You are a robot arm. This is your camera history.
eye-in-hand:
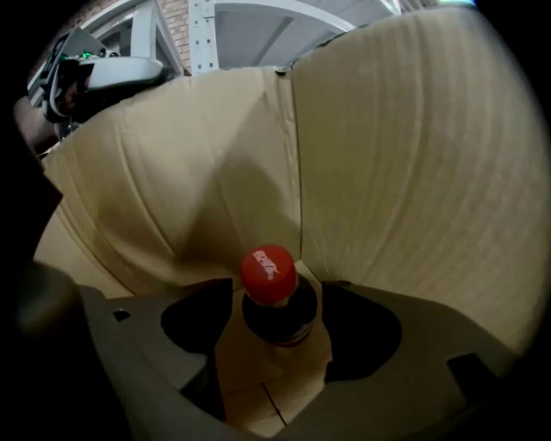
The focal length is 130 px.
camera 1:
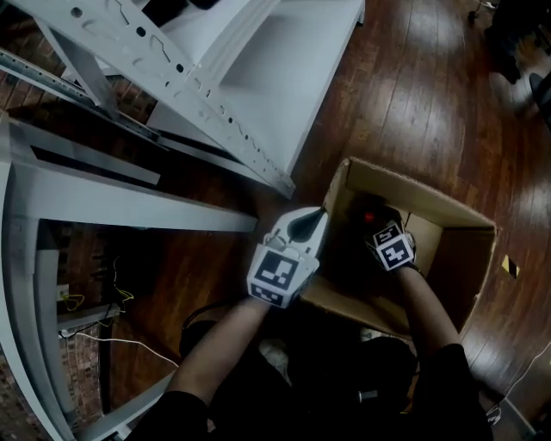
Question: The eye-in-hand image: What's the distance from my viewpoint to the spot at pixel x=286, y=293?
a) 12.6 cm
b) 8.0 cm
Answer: b

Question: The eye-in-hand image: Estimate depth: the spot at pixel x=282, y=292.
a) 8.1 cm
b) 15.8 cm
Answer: a

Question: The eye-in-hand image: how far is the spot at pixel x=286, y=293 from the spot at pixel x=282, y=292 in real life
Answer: 0.4 cm

